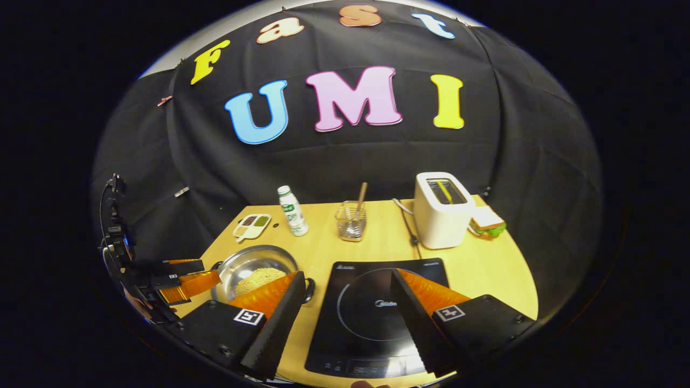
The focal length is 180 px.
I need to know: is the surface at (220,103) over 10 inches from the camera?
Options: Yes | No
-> Yes
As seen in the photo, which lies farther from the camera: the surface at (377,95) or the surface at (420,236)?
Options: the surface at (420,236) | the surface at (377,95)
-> the surface at (377,95)
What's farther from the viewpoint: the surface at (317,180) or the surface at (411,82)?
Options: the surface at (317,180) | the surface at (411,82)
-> the surface at (317,180)
